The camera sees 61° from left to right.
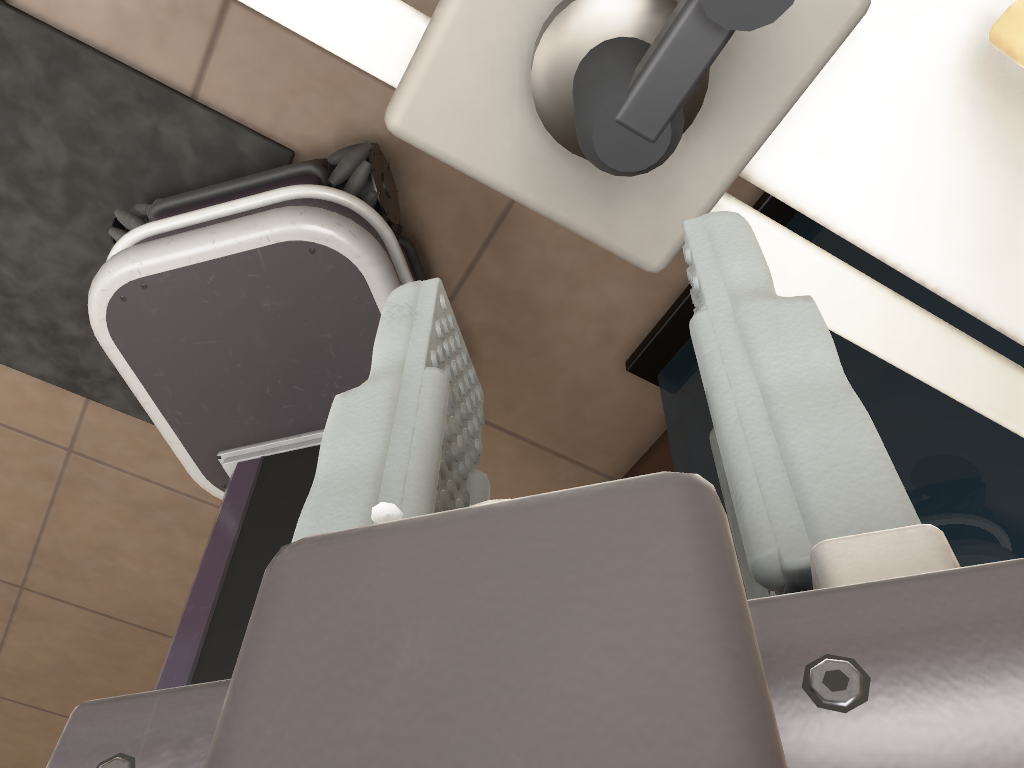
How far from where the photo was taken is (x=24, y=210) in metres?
1.278

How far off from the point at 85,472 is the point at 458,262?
0.843 meters

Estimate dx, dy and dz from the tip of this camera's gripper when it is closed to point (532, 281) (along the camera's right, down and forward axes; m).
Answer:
(0.020, -0.145, 1.186)

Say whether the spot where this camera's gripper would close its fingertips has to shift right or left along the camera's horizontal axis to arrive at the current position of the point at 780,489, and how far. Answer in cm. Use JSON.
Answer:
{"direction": "right", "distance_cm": 1.7}

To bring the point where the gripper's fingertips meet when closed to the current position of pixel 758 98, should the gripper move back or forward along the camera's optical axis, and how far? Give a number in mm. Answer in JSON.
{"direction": "forward", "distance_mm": 109}

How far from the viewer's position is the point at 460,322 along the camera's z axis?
139.3cm

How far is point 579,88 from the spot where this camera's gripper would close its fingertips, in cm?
10.1

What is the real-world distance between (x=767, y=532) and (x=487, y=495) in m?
0.060

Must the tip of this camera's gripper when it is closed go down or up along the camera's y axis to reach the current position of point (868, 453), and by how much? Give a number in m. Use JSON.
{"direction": "down", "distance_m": 0.020}

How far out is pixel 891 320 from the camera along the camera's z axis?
33.0 cm

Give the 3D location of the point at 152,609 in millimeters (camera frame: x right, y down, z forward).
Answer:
(-767, 481, 1860)

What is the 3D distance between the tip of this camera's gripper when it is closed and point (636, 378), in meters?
1.309

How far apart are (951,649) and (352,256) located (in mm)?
1019

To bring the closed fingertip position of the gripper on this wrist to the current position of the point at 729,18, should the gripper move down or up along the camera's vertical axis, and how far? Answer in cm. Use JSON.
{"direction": "up", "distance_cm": 7.0}

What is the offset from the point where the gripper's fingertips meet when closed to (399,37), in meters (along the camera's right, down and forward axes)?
(-0.046, -0.095, 0.114)

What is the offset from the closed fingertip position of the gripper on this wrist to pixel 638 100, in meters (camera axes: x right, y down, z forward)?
(0.020, -0.057, 0.058)

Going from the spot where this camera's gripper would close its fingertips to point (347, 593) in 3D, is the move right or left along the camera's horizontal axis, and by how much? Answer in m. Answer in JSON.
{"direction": "left", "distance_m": 0.022}

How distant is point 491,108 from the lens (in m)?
0.271

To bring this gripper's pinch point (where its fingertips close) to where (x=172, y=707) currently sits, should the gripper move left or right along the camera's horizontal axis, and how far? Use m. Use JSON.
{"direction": "left", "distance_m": 0.043}

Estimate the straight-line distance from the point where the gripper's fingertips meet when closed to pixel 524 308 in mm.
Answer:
1221
